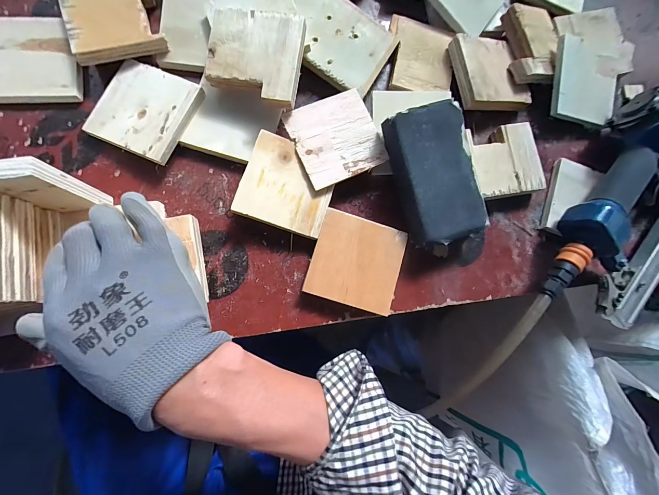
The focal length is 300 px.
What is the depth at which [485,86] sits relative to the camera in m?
0.326

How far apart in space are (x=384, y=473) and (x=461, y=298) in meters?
0.191

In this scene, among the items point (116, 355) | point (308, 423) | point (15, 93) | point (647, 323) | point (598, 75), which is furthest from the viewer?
point (647, 323)

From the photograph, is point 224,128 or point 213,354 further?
point 224,128

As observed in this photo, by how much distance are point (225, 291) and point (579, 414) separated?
429mm

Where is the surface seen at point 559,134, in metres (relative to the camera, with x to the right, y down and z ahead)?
(0.282, -0.138, 0.362)

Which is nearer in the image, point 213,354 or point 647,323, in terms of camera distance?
point 213,354

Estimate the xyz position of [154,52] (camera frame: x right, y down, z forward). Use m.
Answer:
(-0.185, -0.205, 0.311)

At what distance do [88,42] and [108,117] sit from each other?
7.2cm

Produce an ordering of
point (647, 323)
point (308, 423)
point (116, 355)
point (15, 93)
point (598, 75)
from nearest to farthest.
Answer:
point (116, 355)
point (308, 423)
point (15, 93)
point (598, 75)
point (647, 323)

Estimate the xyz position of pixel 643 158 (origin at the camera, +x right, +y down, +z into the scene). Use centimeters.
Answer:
(33.0, -9.4, 31.1)

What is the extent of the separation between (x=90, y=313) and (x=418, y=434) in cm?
25.6

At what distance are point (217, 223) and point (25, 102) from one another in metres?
0.230

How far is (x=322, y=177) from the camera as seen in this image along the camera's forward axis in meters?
0.302

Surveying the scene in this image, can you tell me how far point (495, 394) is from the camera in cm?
53.0

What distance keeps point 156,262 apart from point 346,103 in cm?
24.0

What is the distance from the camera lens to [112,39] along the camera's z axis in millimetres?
296

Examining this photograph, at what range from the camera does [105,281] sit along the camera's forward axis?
19.5 centimetres

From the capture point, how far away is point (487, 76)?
33.0 cm

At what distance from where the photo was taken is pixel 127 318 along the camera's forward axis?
0.628ft

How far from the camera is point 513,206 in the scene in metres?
0.343

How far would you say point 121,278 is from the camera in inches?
7.81

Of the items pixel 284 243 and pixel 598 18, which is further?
pixel 598 18
